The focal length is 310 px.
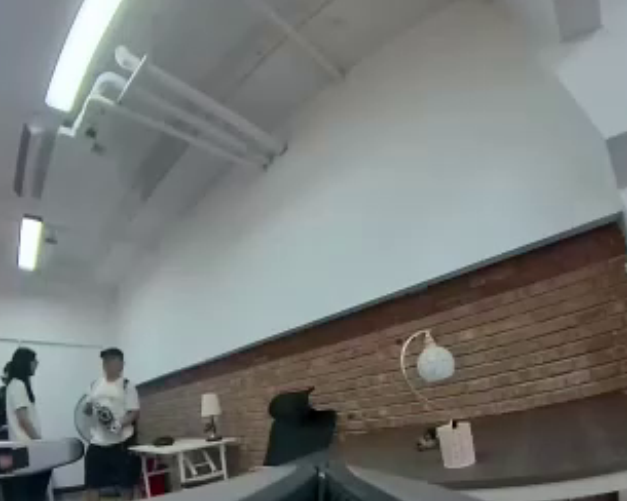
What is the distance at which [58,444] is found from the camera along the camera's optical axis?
22.2cm

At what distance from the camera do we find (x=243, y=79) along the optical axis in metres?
2.245

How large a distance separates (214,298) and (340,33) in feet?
7.315

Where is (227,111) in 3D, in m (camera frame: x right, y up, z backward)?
(-0.597, 0.979, -2.118)

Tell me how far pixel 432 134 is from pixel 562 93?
672mm

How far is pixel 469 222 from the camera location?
1.344 meters

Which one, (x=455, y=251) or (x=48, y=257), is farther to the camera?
(x=48, y=257)

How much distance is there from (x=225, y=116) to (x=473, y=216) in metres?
1.742

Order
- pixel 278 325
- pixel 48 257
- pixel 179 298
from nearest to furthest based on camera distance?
1. pixel 278 325
2. pixel 179 298
3. pixel 48 257

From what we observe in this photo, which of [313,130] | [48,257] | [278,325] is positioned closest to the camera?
[278,325]

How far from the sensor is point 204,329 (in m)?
2.562

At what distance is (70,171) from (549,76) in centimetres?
358.0

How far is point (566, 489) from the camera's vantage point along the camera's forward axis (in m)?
0.383

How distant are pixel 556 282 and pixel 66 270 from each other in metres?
5.445

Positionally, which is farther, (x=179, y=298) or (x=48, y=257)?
(x=48, y=257)

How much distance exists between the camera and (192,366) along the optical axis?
2611 millimetres

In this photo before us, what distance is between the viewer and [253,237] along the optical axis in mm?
2398

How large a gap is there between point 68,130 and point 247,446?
2713 mm

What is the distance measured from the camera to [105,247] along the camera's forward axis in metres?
3.691

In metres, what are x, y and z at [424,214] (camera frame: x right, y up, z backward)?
(0.549, 0.191, -1.509)

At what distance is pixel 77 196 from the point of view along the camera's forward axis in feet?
9.261

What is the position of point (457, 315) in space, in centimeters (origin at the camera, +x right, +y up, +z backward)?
(69.6, -29.6, -138.2)

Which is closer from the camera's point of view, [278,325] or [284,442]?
[284,442]
